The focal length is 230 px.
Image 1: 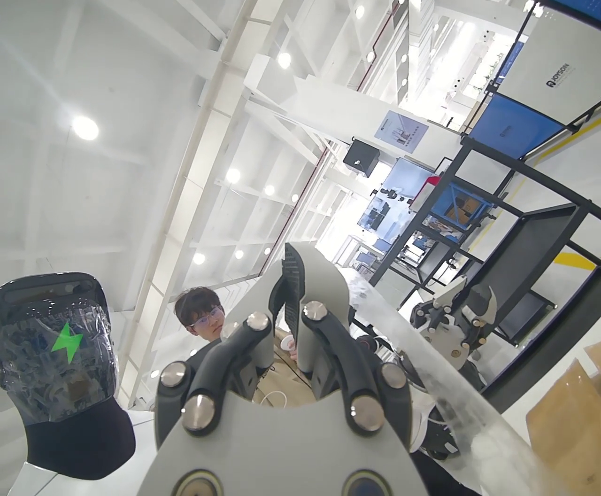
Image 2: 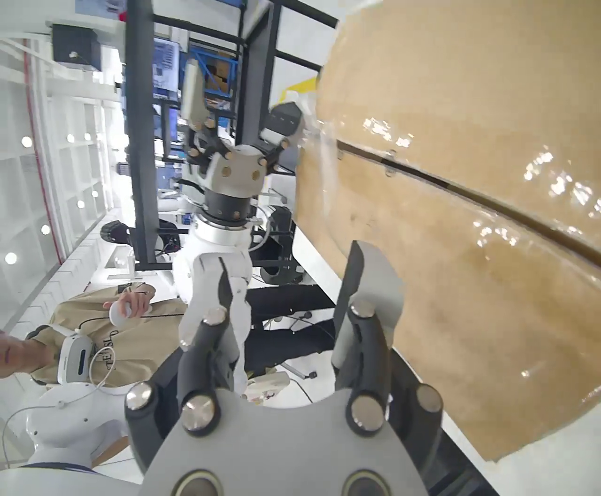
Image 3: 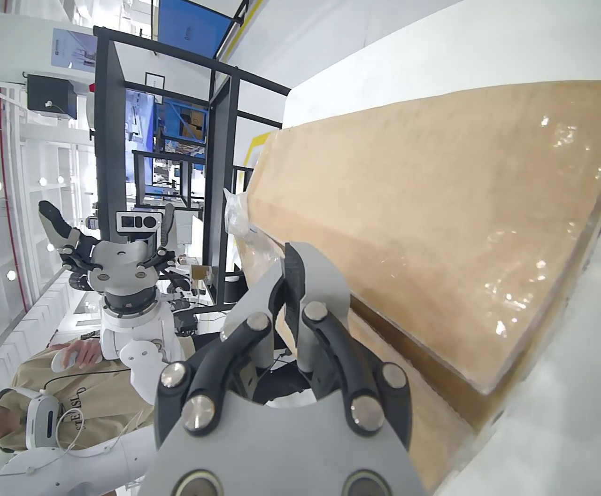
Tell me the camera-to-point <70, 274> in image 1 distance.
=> 36.3 centimetres.
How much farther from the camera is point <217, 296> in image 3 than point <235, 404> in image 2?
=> 77.2 centimetres.
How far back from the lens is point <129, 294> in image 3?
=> 29.9 centimetres.
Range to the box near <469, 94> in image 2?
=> 11.6 centimetres.
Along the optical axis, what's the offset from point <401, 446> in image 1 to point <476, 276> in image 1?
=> 81.8 centimetres.
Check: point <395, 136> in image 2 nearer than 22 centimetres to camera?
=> Yes.
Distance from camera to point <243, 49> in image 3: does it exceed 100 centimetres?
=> Yes.
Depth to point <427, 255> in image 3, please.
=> 11.2 centimetres.
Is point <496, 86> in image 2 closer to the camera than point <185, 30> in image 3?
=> Yes.
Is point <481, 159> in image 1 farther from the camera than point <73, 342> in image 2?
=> Yes.
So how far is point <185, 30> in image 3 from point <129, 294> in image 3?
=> 424.4 centimetres.
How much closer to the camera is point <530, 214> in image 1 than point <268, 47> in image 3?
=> 131.2 centimetres.
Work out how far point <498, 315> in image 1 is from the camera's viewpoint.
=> 61.1 centimetres.
